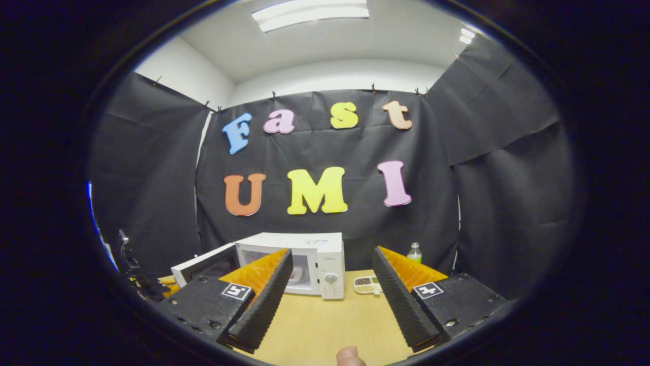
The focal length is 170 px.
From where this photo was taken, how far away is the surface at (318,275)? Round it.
It's roughly 50 cm from the lens.
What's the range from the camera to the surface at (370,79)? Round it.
The depth is 114 cm.
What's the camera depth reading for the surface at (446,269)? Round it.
74 cm, roughly.
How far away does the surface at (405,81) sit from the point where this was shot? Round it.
Looks like 111 cm.
